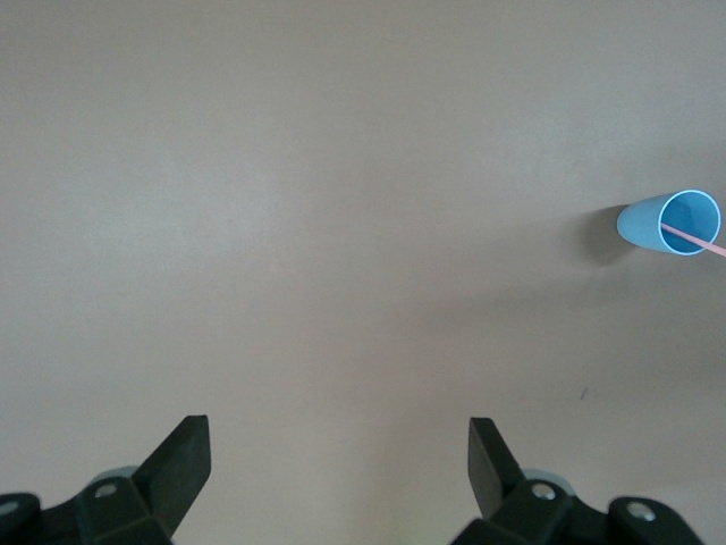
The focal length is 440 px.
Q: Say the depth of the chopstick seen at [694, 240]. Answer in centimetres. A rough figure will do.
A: 51 centimetres
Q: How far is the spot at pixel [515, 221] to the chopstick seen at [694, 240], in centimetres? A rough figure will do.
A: 21 centimetres
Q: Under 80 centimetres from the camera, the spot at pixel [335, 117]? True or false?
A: True
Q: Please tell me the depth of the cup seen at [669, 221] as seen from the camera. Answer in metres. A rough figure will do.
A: 0.59 metres
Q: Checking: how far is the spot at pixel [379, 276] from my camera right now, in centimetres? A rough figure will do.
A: 62 centimetres
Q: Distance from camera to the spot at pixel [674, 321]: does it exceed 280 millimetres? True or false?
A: True
